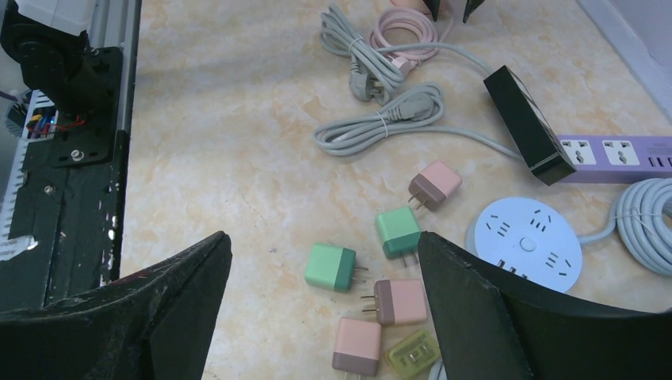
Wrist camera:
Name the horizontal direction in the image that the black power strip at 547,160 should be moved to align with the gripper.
left
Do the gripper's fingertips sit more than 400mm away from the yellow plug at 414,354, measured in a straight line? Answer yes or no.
No.
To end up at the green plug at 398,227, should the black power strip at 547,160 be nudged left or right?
left
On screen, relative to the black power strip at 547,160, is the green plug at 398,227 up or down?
down
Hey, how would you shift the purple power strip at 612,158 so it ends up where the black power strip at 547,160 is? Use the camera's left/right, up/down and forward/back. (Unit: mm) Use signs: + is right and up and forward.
-98, -5, -36
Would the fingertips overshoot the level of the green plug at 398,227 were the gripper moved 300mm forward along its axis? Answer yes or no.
Yes.
